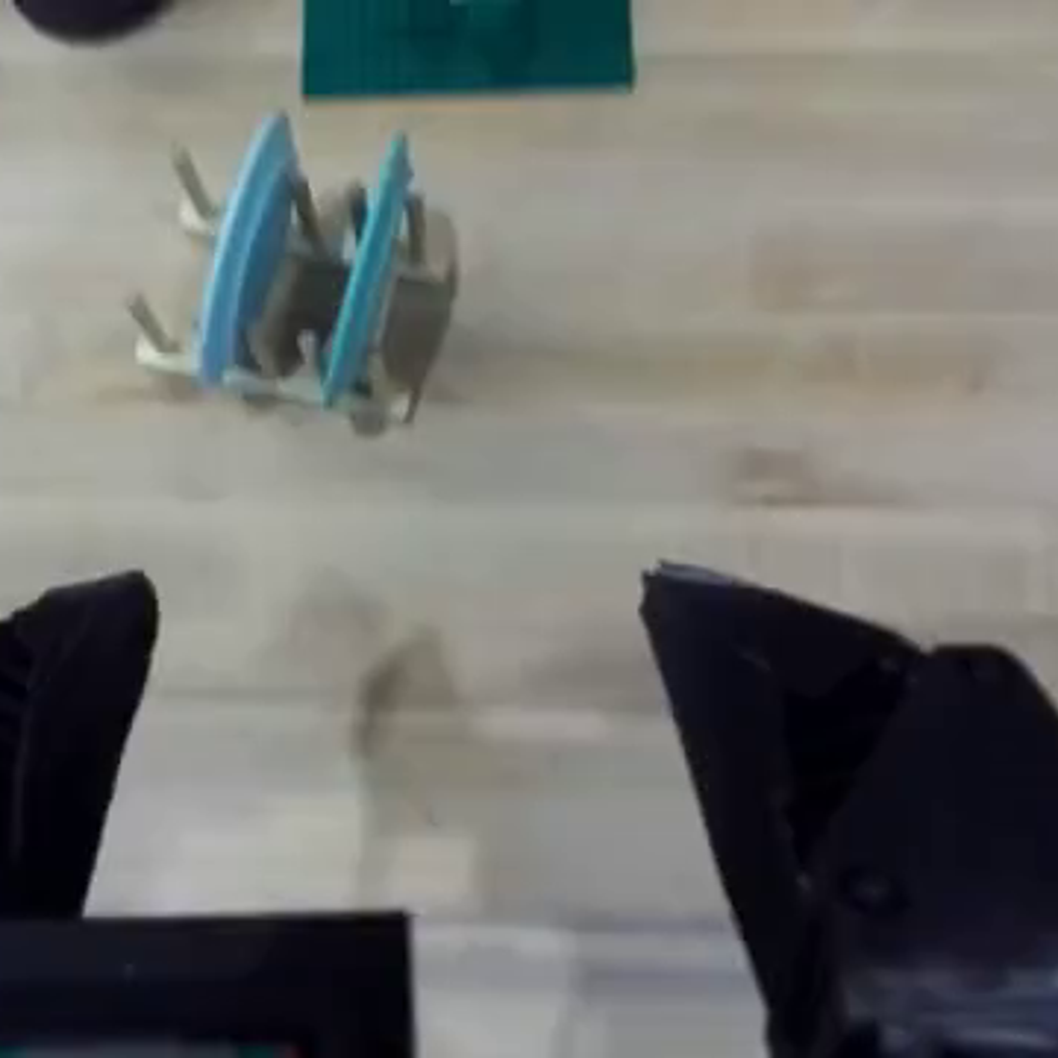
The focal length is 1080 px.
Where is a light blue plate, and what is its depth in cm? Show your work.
Position in the image: (257, 218)
Endpoints: (203, 383), (289, 123)
Apparent size = √((289 - 203)² + (383 - 123)²) = 274 px
Actual size ≈ 10.4 cm
Distance from the camera = focal length × actual size / apparent size = 1080 × 10.4 / 274 = 41.0 cm
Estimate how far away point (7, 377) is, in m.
0.500
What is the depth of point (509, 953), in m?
0.438
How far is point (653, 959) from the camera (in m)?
0.434
